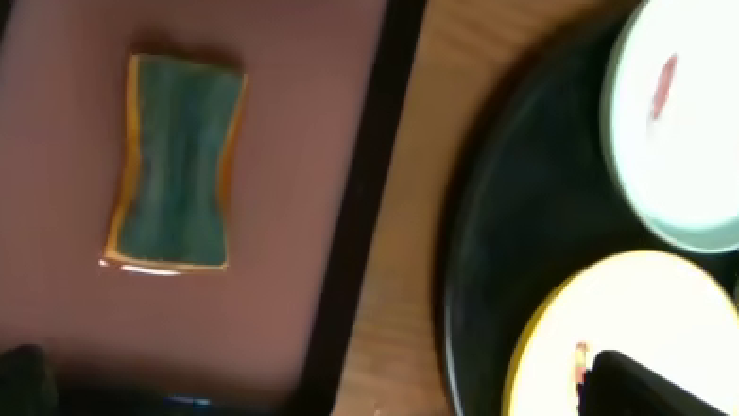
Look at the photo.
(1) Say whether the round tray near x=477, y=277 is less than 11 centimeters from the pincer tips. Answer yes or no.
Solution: No
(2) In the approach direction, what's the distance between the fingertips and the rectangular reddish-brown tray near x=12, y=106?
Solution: Around 18.3 centimeters
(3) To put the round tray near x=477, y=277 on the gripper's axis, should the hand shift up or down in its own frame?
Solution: Down
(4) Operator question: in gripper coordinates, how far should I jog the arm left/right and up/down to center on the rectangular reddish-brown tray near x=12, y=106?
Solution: Left: 13.6 centimeters and down: 2.5 centimeters
